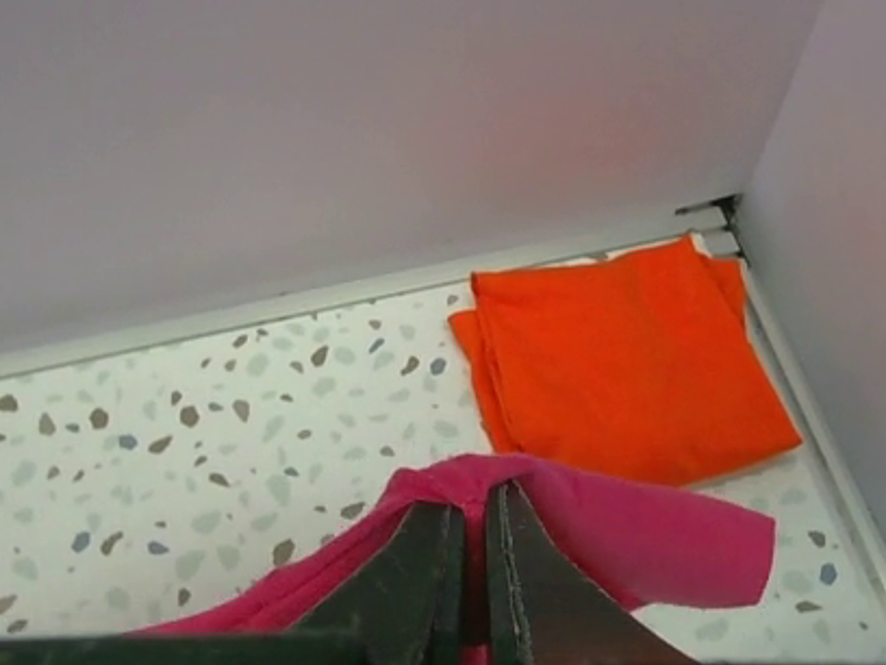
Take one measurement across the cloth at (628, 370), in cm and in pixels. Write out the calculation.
Physical size ≈ 21.5 cm
Edges: (476, 397), (752, 348)
Size in pixels = sqrt((752 - 476)^2 + (397 - 348)^2) = 280 px
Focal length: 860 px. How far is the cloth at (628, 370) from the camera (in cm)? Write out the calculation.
Depth = focal length * physical size / size in pixels = 860 * 21.5 / 280 = 66.0 cm
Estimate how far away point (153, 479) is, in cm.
64.2
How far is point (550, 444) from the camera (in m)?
0.614
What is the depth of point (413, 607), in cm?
8.5
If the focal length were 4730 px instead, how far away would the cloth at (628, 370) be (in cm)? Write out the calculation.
Depth = focal length * physical size / size in pixels = 4730 * 21.5 / 280 = 363.2 cm
